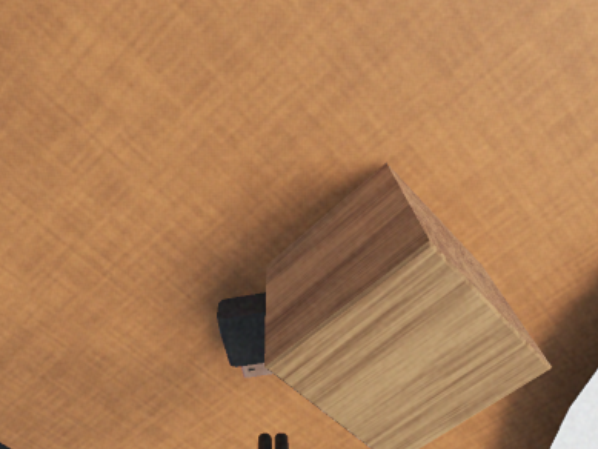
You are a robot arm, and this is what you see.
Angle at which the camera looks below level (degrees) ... 63 deg
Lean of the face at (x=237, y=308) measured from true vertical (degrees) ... 1 deg
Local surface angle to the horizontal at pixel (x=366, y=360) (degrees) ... 0 deg
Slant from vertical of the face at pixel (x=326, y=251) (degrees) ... 0 deg
